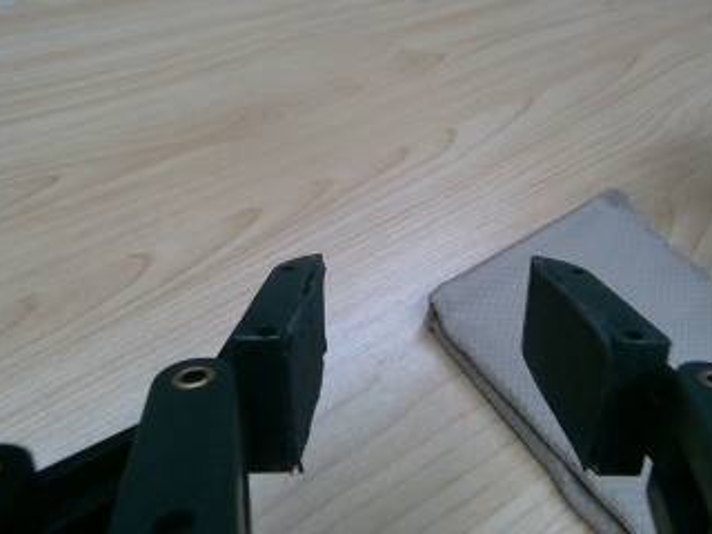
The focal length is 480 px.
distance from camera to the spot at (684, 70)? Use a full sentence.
The spot at (684, 70) appears at a camera distance of 32.4 cm.
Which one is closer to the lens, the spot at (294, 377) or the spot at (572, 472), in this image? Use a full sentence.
Comparing the spot at (294, 377) and the spot at (572, 472), the smaller distance from the camera belongs to the spot at (294, 377).
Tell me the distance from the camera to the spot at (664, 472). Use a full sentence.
Judging by eye, the spot at (664, 472) is 6.6 cm from the camera.
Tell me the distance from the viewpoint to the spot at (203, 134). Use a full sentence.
The spot at (203, 134) lies at roughly 24.4 cm from the camera.
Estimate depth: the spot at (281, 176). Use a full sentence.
From the lens, the spot at (281, 176) is about 23.0 cm away.
